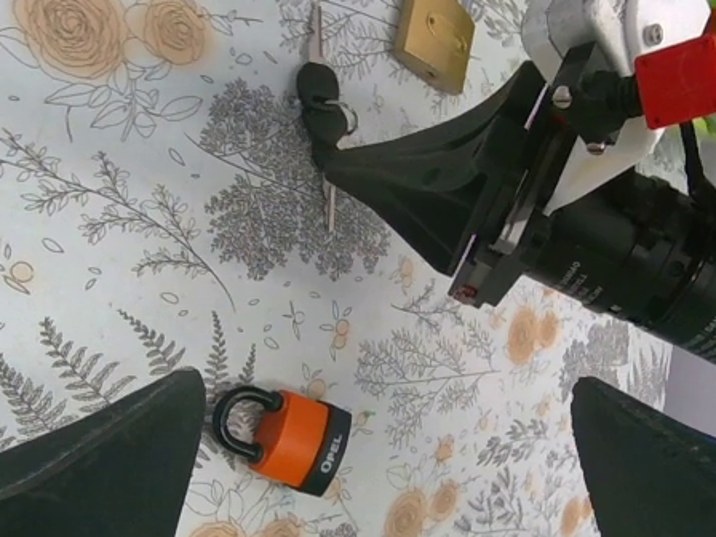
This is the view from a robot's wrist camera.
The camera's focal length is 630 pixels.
Q1. If the arm must grab whichever item is horizontally nearer the left edge of the image, which does it take, the orange padlock @ x=299, y=443 or the brass padlock @ x=438, y=26?
A1. the orange padlock

Q2. With pixel x growing to the right, is the x of the brass padlock @ x=438, y=26 minus the x of the orange padlock @ x=299, y=443 negative or positive?
A2. positive

Q3. In top-left-origin pixel coordinates, is the y of the orange padlock @ x=299, y=443 minus the y of the brass padlock @ x=438, y=26 positive or negative?
A3. positive

